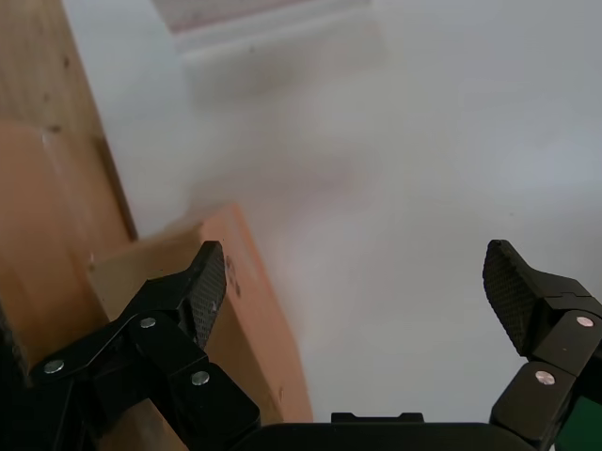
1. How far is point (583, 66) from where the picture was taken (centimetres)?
42.1 centimetres or so.
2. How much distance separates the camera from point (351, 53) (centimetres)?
Roughly 38.7 centimetres.
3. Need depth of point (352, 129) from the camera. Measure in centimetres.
Estimated at 40.1 centimetres.
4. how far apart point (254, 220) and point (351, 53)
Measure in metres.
Approximately 0.185 metres.
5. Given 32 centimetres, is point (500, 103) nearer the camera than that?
no
